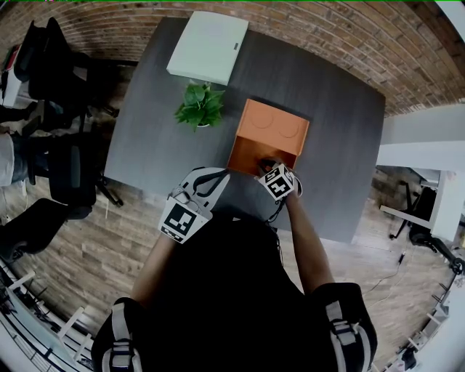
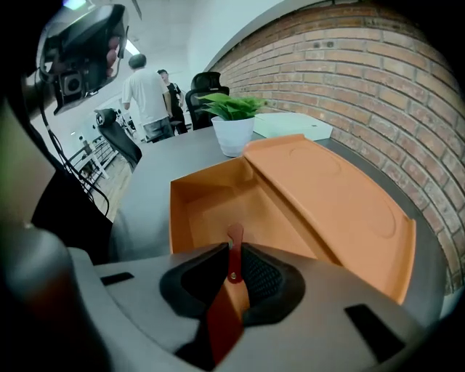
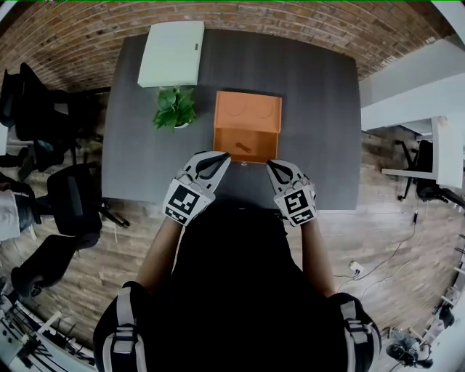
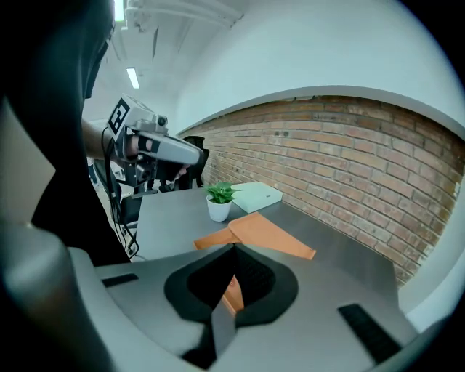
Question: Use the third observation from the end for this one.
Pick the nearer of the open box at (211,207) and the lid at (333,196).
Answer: lid

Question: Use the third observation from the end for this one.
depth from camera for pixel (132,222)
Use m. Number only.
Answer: 0.172

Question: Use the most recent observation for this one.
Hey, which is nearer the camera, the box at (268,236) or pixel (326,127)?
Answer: box at (268,236)

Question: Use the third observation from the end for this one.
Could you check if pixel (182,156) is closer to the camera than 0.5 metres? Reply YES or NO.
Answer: YES

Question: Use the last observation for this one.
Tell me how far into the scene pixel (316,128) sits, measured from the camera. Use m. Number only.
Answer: 0.483

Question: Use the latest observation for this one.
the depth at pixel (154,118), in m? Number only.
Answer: 0.162

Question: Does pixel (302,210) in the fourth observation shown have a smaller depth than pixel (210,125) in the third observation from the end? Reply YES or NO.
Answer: YES

